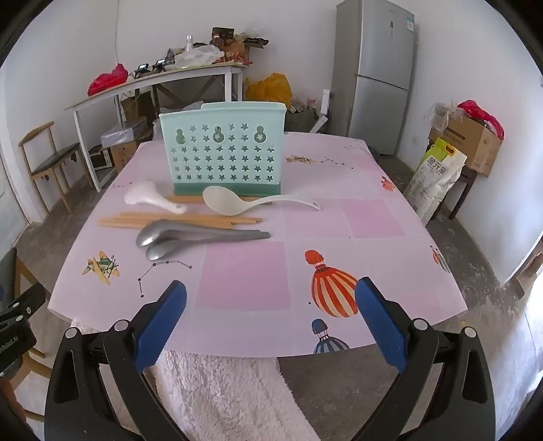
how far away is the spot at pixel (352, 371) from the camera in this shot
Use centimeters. 44.3 cm
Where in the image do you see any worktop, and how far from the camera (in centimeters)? (339, 217), 30.6 cm
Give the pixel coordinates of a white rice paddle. (149, 200)
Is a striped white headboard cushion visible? nope
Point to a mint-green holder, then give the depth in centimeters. (222, 149), 28.7 cm
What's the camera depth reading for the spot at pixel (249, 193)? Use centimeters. 33.3 cm
